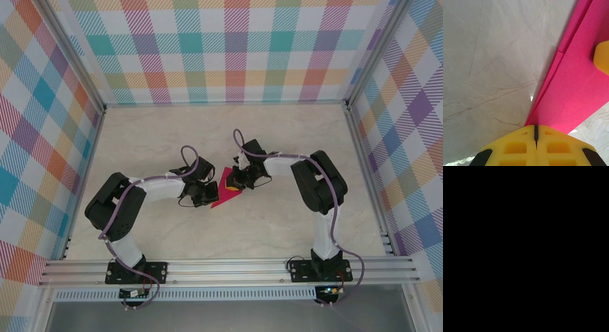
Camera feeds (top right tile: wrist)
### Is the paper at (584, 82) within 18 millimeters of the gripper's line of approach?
nope

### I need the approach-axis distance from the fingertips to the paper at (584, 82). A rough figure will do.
2 centimeters forward.

